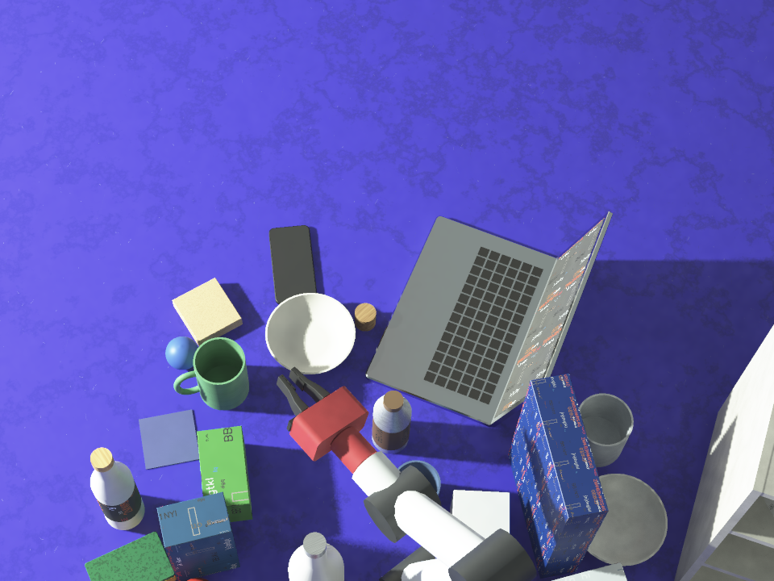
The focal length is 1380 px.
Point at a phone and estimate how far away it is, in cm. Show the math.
Position in the image: (292, 261)
Endpoints: (271, 266), (313, 261)
Span in the image = √((313 - 271)² + (266 - 261)²) = 42 px
True span ≈ 7.0 cm
Depth = focal length × true span / span in the image = 1380 × 7.0 / 42 = 230.0 cm
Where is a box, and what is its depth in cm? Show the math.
Position in the image: (207, 311)
Endpoints: (185, 325), (228, 299)
Span in the image = √((228 - 185)² + (325 - 299)²) = 50 px
True span ≈ 8.1 cm
Depth = focal length × true span / span in the image = 1380 × 8.1 / 50 = 223.6 cm
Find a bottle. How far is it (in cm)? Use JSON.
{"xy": [391, 422], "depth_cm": 204.6}
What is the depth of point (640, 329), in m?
2.256
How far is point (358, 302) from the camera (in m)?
2.265
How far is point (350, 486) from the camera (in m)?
2.119
